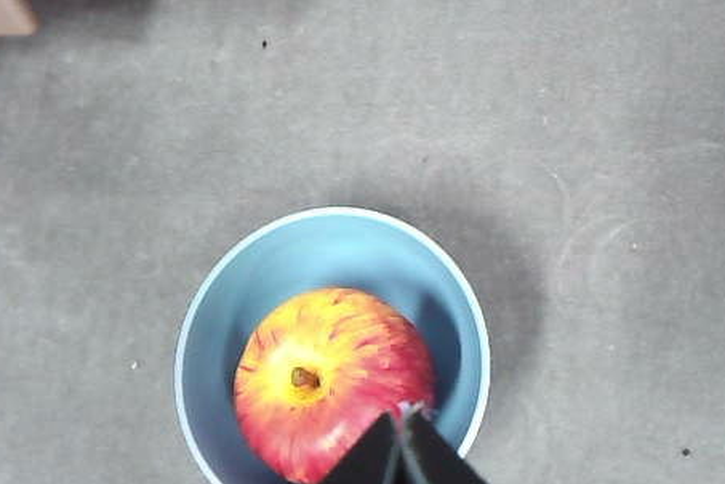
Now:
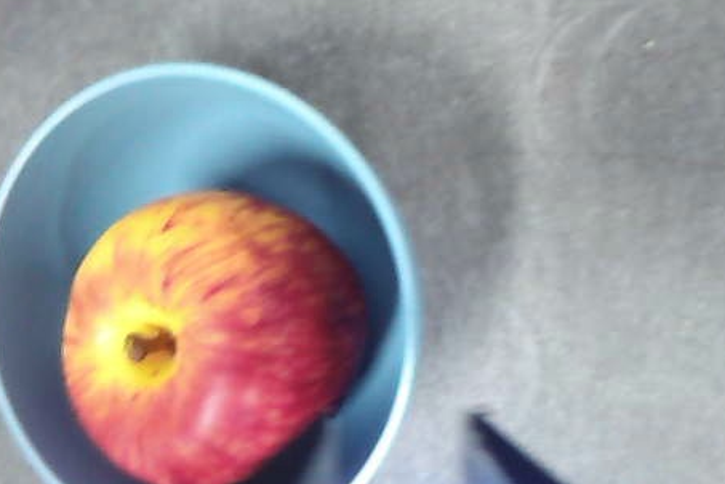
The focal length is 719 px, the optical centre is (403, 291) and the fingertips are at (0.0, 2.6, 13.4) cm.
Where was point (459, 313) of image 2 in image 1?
[493, 402]
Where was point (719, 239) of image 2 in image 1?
[673, 372]
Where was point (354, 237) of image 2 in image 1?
[433, 338]
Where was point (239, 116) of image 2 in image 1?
[371, 247]
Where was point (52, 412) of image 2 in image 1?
[213, 431]
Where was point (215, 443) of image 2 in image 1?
[347, 442]
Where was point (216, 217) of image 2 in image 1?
[365, 301]
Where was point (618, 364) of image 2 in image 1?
[602, 450]
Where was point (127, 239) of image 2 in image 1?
[308, 306]
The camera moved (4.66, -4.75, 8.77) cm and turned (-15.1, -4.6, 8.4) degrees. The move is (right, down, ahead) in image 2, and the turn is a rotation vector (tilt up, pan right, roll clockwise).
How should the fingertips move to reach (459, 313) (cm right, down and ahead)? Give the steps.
In image 1: (493, 402)
Lens distortion: small
Without the rotation = (493, 402) rotated by (15.1, 4.6, -8.4) degrees = (554, 193)
Shift in y = 193 − 313 = -120 px
Pixels from centre = 193 − 291 = -98 px
Depth = (focal length × move down − pixels from centre × move ahead) / shift = (719 × (-4.75) − (-98) × 8.77) / (-120) = (-3415.25 − (-859.46)) / (-120) = -2555.79 / (-120) = 21.3 cm
Right of the camera = (x − centre x) × depth / focal length = (459 − 403) × 21.3 / 719 = 1.7 cm
Down from the camera = (y − centre y) × depth / focal length = (313 − 291) × 21.3 / 719 = 0.7 cm
Offset = (right, down, depth) − fingertips = (1.7, 0.7, 21.3) − (0.0, 2.6, 13.4) = (1.7, -1.9, 7.9) cm
Between the fingers? no
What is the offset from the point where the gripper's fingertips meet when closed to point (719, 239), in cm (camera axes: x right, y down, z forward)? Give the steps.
In image 1: (673, 372)
Lens distortion: small
Without the rotation = (673, 372) rotated by (15.1, 4.6, -8.4) degrees = (740, 134)
Shift in y = 134 − 239 = -105 px
Pixels from centre = 134 − 291 = -157 px
Depth = (focal length × move down − pixels from centre × move ahead) / shift = (719 × (-4.75) − (-157) × 8.77) / (-105) = (-3415.25 − (-1376.89)) / (-105) = -2038.36 / (-105) = 19.4 cm
Right of the camera = (x − centre x) × depth / focal length = (719 − 403) × 19.4 / 719 = 8.5 cm
Down from the camera = (y − centre y) × depth / focal length = (239 − 291) × 19.4 / 719 = -1.4 cm
Offset = (right, down, depth) − fingertips = (8.5, -1.4, 19.4) − (0.0, 2.6, 13.4) = (8.5, -4.0, 6.0) cm
Between the fingers? no
